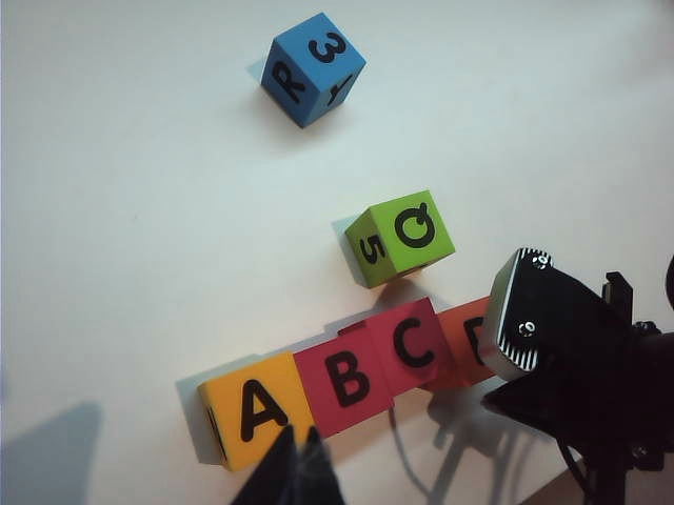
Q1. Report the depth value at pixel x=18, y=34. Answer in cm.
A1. 32.5 centimetres

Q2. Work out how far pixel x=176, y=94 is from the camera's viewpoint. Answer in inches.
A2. 13.9 inches

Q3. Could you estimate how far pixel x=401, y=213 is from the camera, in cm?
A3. 33.3 centimetres

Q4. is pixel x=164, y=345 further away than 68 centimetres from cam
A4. no

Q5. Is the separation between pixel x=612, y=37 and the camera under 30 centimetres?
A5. no

